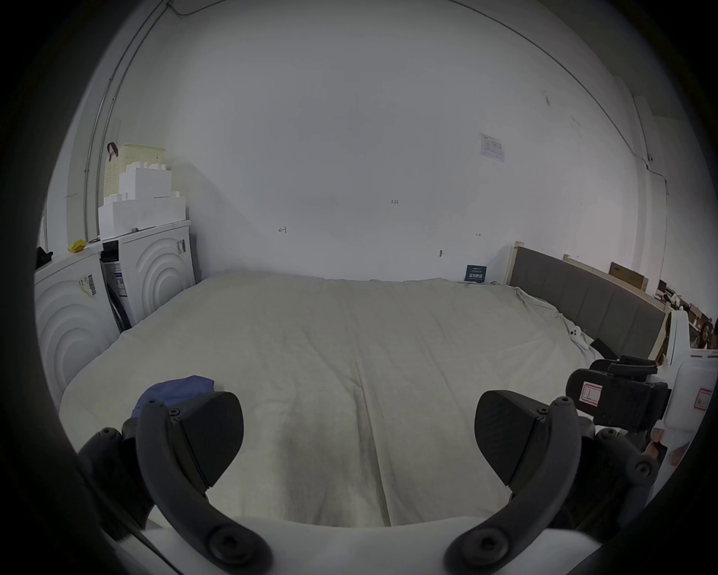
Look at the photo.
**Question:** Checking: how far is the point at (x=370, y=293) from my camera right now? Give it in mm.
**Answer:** Roughly 1007 millimetres from the viewpoint.

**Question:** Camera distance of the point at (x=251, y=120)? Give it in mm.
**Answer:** Roughly 898 millimetres from the viewpoint.

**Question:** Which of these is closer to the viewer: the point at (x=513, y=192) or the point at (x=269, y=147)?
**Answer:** The point at (x=269, y=147) is the nearer one.

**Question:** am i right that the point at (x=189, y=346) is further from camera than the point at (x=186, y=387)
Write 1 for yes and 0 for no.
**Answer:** 1

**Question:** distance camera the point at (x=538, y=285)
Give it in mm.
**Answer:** The depth is 1000 millimetres.

